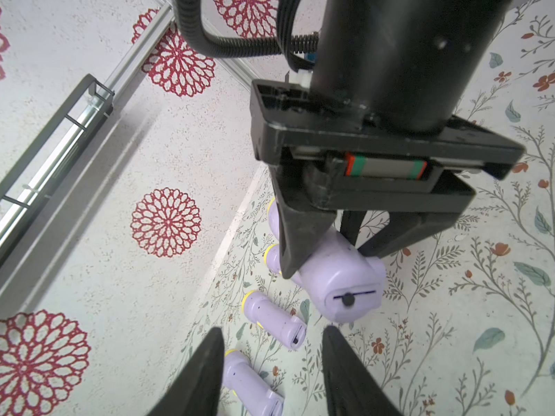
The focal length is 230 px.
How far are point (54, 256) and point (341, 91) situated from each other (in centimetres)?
63.9

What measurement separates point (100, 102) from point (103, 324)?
45.4 centimetres

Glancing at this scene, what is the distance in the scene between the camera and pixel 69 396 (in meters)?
0.505

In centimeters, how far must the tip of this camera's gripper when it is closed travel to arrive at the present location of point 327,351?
2.1

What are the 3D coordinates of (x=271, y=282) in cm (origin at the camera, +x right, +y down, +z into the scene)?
(-1.3, 13.1, 44.2)

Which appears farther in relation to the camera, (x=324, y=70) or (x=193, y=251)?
(x=193, y=251)

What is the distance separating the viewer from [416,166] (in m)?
0.085

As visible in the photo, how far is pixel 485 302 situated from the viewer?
199mm

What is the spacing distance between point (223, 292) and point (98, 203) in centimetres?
33.7

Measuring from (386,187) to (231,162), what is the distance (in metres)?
0.629

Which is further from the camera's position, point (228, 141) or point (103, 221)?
point (228, 141)

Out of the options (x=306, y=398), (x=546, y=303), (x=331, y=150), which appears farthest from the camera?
(x=306, y=398)

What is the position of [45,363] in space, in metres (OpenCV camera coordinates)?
(-0.479, 0.301, 0.482)

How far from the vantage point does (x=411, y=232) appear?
0.110 m

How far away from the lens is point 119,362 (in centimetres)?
54.9

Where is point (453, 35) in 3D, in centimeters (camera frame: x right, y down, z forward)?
(5.1, -4.7, 6.7)

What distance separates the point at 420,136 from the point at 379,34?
0.112ft

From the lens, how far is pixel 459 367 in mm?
194

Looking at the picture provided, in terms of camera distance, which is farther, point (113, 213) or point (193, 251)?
point (193, 251)

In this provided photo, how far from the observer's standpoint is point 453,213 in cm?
10.3

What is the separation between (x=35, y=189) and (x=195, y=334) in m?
0.429

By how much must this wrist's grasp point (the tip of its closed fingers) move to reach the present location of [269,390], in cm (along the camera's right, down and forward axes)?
(-1.1, 17.1, 20.6)

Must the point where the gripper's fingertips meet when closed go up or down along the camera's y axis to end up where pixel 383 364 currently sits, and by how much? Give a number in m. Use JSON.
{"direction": "down", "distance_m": 0.098}

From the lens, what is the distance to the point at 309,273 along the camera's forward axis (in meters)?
0.124

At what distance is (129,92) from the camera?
0.551 metres

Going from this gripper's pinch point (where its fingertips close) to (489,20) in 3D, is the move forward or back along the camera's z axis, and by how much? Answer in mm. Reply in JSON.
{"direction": "back", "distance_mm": 29}

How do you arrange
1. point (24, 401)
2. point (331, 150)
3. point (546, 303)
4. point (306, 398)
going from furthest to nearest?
1. point (24, 401)
2. point (306, 398)
3. point (546, 303)
4. point (331, 150)
